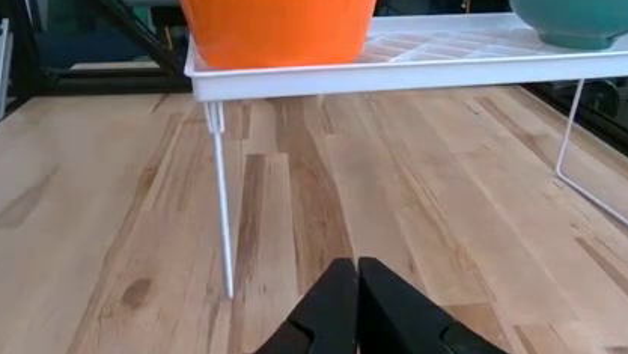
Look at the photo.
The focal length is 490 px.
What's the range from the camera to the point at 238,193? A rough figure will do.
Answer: 46 cm
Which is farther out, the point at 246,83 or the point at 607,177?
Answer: the point at 607,177
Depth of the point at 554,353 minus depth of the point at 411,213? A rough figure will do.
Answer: -14 cm
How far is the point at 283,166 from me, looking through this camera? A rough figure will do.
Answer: 50 cm
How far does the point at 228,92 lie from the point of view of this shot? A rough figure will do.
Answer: 26 cm
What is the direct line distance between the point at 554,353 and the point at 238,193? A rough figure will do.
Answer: 29 cm
